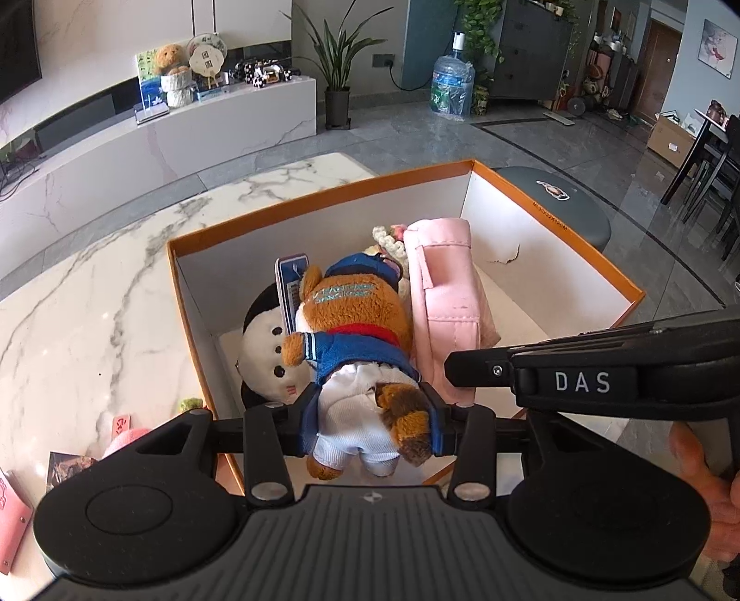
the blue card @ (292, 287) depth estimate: 201 millimeters
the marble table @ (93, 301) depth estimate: 316 millimeters
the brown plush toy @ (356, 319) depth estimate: 168 millimeters
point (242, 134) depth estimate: 1317 millimeters
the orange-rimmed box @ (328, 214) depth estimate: 271 millimeters
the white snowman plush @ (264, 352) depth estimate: 220 millimeters
